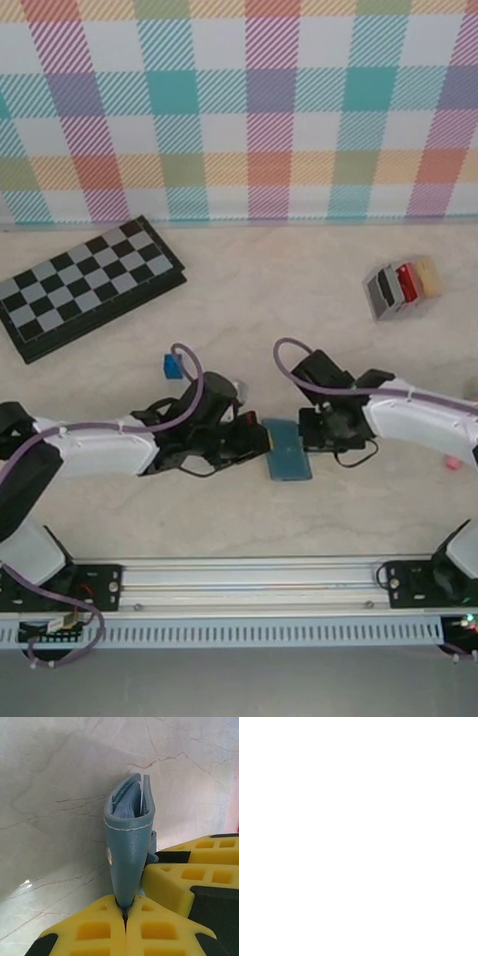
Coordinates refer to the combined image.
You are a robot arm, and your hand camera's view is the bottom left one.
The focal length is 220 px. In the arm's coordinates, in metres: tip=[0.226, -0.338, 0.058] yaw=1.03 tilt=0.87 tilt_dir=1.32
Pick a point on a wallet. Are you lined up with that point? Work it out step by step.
Wallet: pixel (128, 834)
Where the gripper would land if lowered vertically: (70, 881)
Offset right in the image ≈ -0.010 m (as if seen from straight overhead; perspective puts the point's pixel right of the landing spot)
Offset up in the image ≈ 0.038 m
Image right, in the arm's axes = (cos(yaw), sin(yaw)) = (cos(1.03), sin(1.03)) = (0.515, 0.857)
Image up, in the arm's axes = (-sin(yaw), cos(yaw)) = (-0.857, 0.515)
Move = offset right · image right + offset up · image up = -0.010 · (0.515, 0.857) + 0.038 · (-0.857, 0.515) = (-0.038, 0.011) m
Goal = tip + move = (0.226, -0.338) + (-0.038, 0.011) = (0.188, -0.327) m
Length of the move = √((-0.038)² + 0.011²) = 0.040 m
Lined up (within 0.02 m)? 0.040 ≥ 0.02, so no
